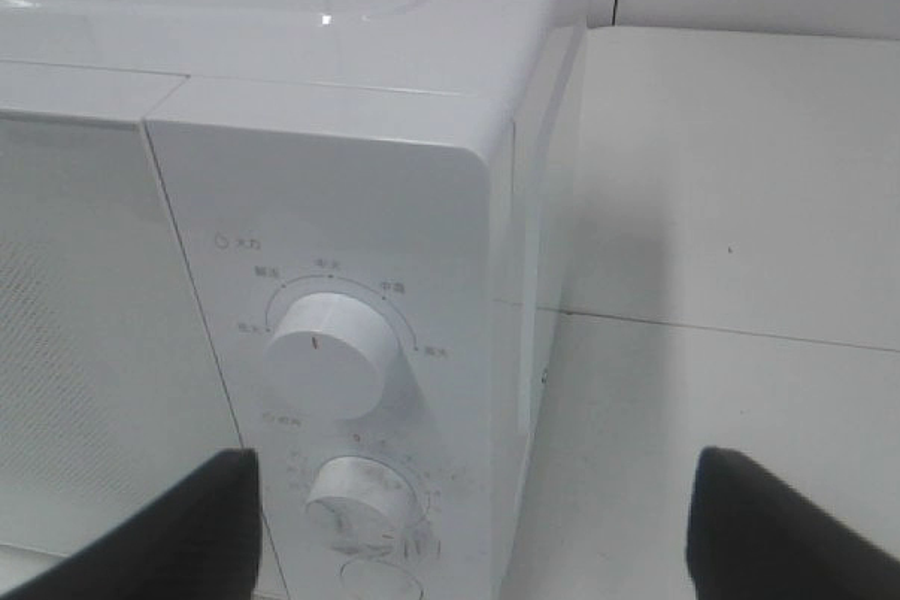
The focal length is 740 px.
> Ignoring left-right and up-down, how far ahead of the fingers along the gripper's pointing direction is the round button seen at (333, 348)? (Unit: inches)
3.6 in
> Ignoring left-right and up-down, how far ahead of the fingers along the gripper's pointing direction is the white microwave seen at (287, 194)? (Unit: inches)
3.9 in
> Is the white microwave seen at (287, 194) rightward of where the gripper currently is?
no
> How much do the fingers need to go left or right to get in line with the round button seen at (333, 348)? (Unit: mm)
left: 39 mm
